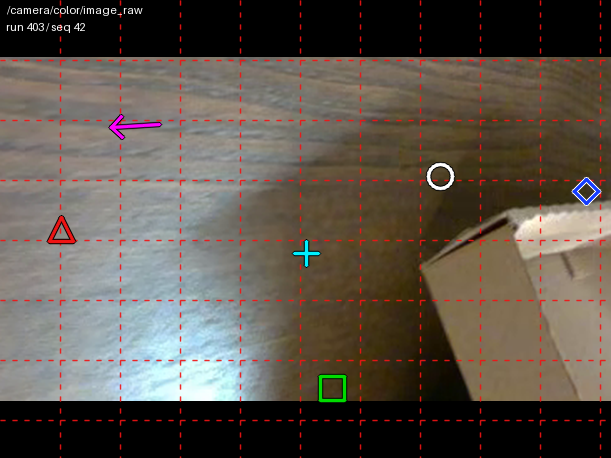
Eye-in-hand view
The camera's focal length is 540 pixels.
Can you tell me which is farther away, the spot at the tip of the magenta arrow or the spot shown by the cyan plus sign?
the spot shown by the cyan plus sign
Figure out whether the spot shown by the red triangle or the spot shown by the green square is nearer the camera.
the spot shown by the red triangle
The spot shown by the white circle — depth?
21.0 centimetres
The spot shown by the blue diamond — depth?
30.0 centimetres
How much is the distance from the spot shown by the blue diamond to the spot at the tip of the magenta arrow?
26.4 centimetres
